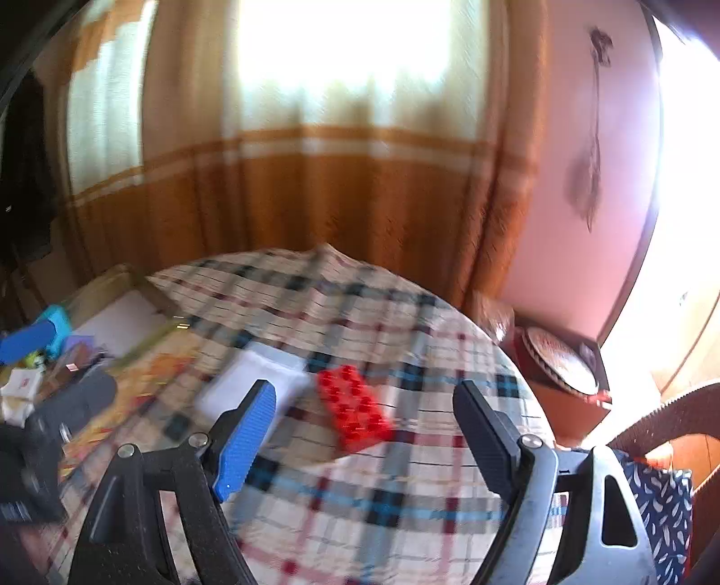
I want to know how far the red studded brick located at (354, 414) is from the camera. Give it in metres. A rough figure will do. Depth: 0.17 m.
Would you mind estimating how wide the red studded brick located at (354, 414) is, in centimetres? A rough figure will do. Somewhere near 4 cm.
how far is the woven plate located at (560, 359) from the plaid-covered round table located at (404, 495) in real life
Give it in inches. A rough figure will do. About 24 in.
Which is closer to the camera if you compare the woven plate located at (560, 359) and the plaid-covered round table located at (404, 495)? The plaid-covered round table, I think.
